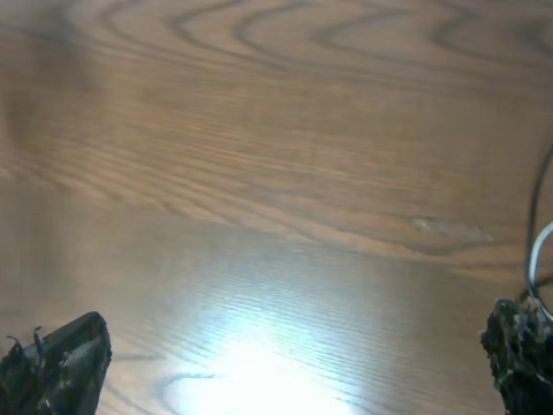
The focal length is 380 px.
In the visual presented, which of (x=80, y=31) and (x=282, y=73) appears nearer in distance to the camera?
(x=282, y=73)

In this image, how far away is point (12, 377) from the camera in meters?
0.065

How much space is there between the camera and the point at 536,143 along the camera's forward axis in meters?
0.384

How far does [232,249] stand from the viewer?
463mm

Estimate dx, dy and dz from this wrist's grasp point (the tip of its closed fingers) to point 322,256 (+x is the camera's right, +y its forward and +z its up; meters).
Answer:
(0.050, 0.340, -0.022)

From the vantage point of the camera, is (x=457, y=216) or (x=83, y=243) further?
(x=83, y=243)

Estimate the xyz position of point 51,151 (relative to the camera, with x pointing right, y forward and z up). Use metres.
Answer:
(-0.320, 0.540, 0.080)

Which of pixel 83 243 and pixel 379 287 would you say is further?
pixel 83 243

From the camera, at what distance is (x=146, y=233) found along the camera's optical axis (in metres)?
0.494

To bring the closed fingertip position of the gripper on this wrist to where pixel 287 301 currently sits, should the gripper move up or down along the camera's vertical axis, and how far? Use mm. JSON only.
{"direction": "down", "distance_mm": 76}

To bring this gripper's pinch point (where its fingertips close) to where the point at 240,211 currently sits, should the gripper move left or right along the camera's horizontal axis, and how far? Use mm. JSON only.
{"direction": "left", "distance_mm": 47}

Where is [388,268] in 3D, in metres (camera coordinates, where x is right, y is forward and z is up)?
(0.126, 0.415, -0.068)

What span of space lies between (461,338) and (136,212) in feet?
1.374

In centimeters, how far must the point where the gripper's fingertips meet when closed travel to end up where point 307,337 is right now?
35.9

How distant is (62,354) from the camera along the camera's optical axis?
7.7 centimetres

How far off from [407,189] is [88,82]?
0.455m

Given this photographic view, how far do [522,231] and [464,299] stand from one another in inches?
3.68

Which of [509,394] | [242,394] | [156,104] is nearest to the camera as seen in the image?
[509,394]

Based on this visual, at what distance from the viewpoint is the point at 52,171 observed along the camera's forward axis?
1.763 ft

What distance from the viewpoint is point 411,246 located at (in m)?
0.410

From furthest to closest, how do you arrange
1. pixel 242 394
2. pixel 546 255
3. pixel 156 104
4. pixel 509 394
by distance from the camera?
1. pixel 156 104
2. pixel 242 394
3. pixel 546 255
4. pixel 509 394

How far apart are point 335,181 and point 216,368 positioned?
26.9cm

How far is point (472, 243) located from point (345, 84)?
230mm

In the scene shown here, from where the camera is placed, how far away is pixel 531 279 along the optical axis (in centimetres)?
37.8

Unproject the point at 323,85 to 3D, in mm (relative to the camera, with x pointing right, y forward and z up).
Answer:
(56, 446, 146)

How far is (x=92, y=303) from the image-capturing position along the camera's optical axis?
508 millimetres

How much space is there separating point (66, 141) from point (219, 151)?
0.234m
